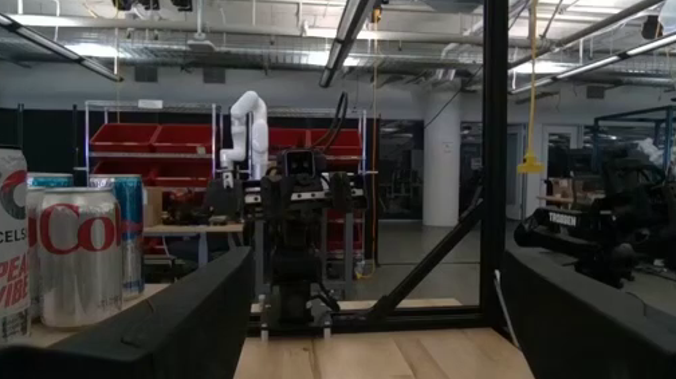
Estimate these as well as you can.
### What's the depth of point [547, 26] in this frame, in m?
It's roughly 3.932 meters from the lens.

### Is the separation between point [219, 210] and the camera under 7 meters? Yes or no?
Yes

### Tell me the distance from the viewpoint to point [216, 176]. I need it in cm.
319.9 centimeters.

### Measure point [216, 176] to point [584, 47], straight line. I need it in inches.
Close to 162.5 inches.

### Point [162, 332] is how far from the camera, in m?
0.064 meters or so.

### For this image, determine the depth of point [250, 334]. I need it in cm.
Depth: 74.9 centimeters.

